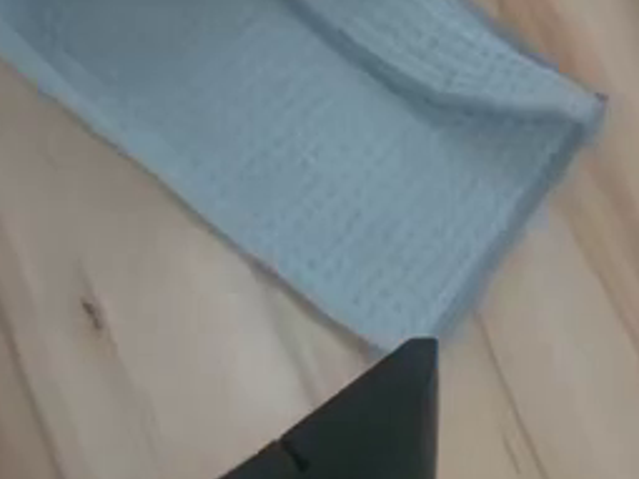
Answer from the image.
farther from camera: the surface at 617,84 than the surface at 149,307? Reply YES or NO. -> YES.
Give me the range from the camera to the surface at 241,43. Tell me briefly. -> It's about 0.326m away.
Say whether the surface at 364,249 is located less than 0.2m from the camera that shot this. Reply YES or NO. -> NO.
Need depth of the surface at 244,322 from the camera. Tell me briefly. -> That's 0.292m.
Find the distance between the surface at 149,307 and the surface at 244,322. Tell me briefly. -> Just about 0.031m.
Give me the depth of the surface at 259,254. Tell me briefly. -> Roughly 0.301m from the viewpoint.
is the surface at 535,417 further away than 0.66m from cam
Reply YES or NO. -> NO.
